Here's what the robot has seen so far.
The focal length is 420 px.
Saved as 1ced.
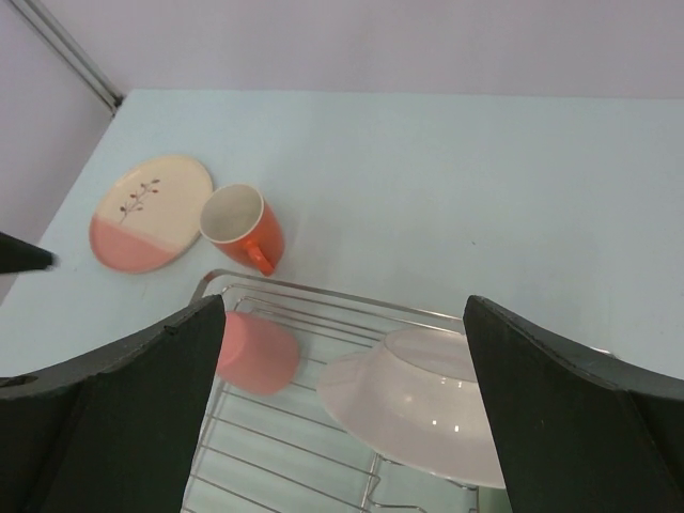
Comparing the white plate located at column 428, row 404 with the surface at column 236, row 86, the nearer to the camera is the white plate located at column 428, row 404.
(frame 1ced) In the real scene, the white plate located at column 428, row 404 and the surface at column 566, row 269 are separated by 11 inches, point to point.
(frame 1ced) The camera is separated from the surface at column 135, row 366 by 4 inches.
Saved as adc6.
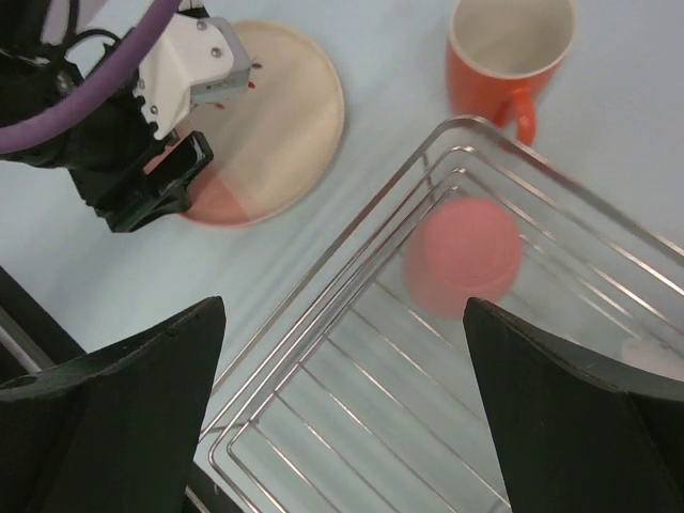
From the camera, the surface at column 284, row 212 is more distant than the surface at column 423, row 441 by 2 inches.
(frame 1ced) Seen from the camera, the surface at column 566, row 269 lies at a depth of 18 inches.
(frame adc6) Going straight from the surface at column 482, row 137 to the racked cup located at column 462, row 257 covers 7 inches.
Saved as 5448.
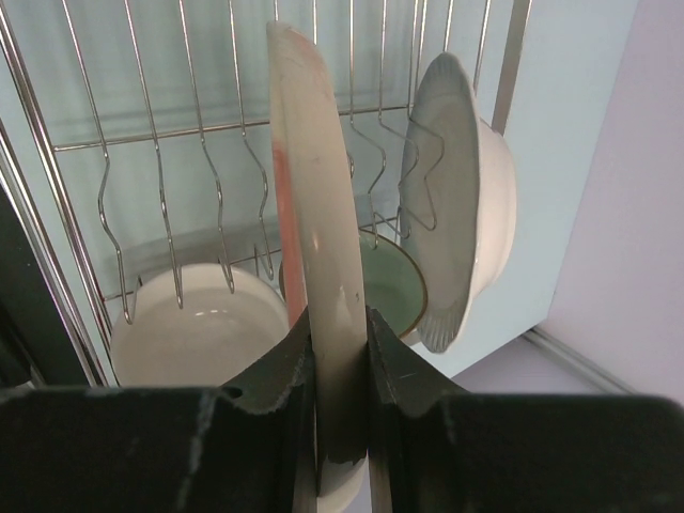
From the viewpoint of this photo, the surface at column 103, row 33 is 10 inches away.
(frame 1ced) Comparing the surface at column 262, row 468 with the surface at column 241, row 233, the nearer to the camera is the surface at column 262, row 468.
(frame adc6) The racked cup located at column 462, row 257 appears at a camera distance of 9 inches.
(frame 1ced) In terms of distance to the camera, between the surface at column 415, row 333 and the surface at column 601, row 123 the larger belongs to the surface at column 601, row 123.
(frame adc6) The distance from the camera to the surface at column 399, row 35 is 16 inches.
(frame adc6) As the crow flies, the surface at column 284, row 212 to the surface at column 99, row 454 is 12 inches.
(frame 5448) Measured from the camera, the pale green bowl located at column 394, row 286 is 14 inches away.
